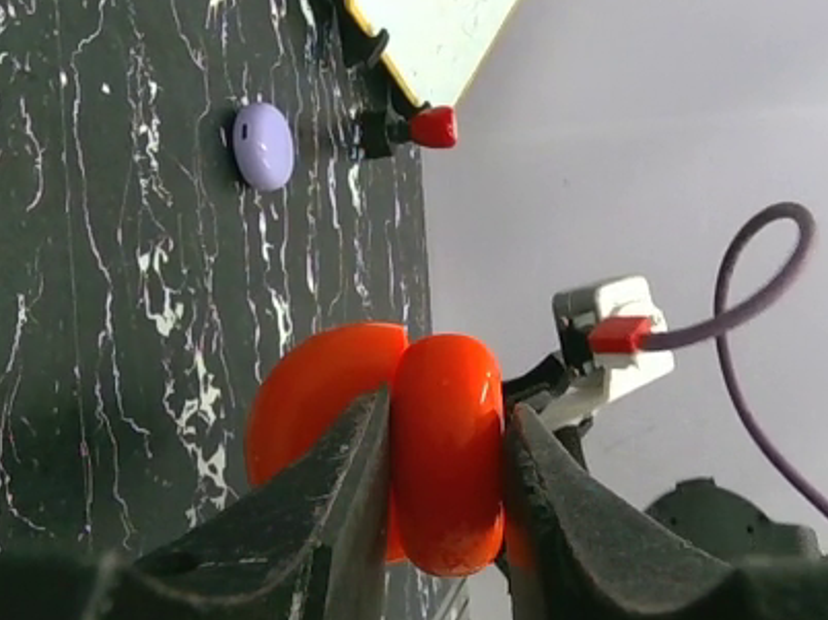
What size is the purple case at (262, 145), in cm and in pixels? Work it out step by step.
Actual size ≈ 4.7 cm
Edge pixels: (262, 104), (262, 190)
Size in pixels = 190 - 104 = 86 px
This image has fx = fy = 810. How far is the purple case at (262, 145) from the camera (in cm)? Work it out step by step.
Depth = focal length · actual size / size in pixels = 810 · 4.7 / 86 = 44.3 cm
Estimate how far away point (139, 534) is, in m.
0.335
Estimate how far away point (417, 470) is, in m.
0.135
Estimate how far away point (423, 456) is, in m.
0.135
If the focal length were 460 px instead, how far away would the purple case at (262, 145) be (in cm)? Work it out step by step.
Depth = focal length · actual size / size in pixels = 460 · 4.7 / 86 = 25.1 cm
